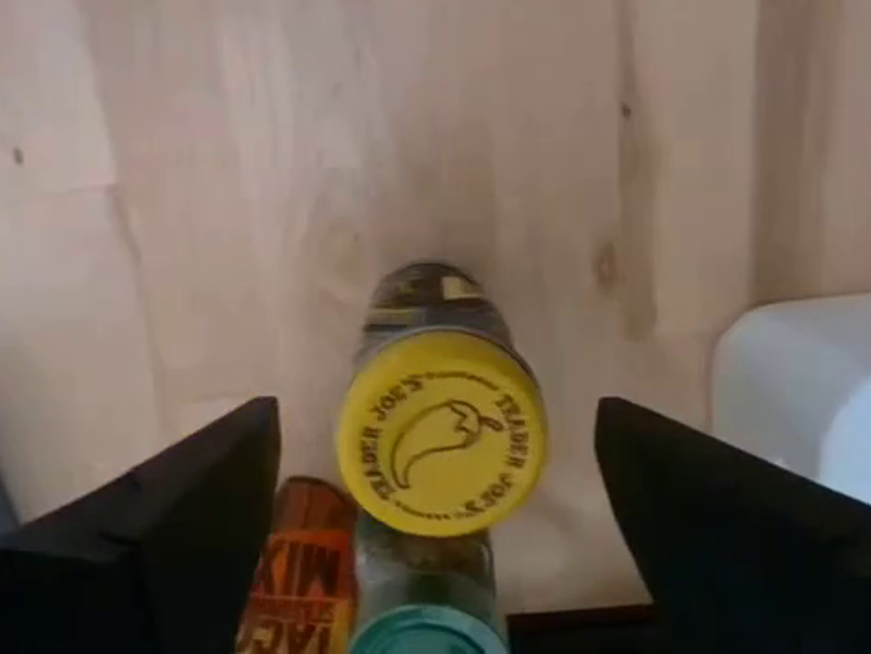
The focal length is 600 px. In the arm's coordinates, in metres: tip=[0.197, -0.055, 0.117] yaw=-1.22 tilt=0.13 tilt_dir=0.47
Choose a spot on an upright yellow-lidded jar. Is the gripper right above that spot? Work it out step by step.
Upright yellow-lidded jar: at (441, 433)
Spot straight below the gripper: (431, 397)
Gap right in the image ~ 0.002 m
Gap up in the image ~ -0.008 m
Image right, in the arm's axes = (cos(yaw), sin(yaw)) = (cos(-1.22), sin(-1.22)) = (0.344, -0.939)
Image up, in the arm's axes = (-sin(yaw), cos(yaw)) = (0.939, 0.344)
Move = gap right * image right + gap up * image up = 0.002 * (0.344, -0.939) + (-0.008) * (0.939, 0.344) = (-0.007, -0.005) m
Target = tip + move = (0.197, -0.055) + (-0.007, -0.005) = (0.190, -0.060) m
Length of the move = sqrt((-0.007)**2 + (-0.005)**2) = 0.009 m
Lined up (within 0.02 m)? 0.009 < 0.02, so yes
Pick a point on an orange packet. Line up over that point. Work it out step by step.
Orange packet: at (313, 553)
Spot straight below the gripper: (431, 397)
Gap right in the image ~ -0.037 m
Gap up in the image ~ -0.084 m
Image right, in the arm's axes = (cos(yaw), sin(yaw)) = (cos(-1.22), sin(-1.22)) = (0.344, -0.939)
Image up, in the arm's axes = (-sin(yaw), cos(yaw)) = (0.939, 0.344)
Move = gap right * image right + gap up * image up = -0.037 * (0.344, -0.939) + (-0.084) * (0.939, 0.344) = (-0.092, 0.006) m
Target = tip + move = (0.197, -0.055) + (-0.092, 0.006) = (0.105, -0.049) m
Length of the move = sqrt((-0.092)**2 + 0.006**2) = 0.092 m
Lined up before the move (within 0.02 m)? 0.092 >= 0.02, so no
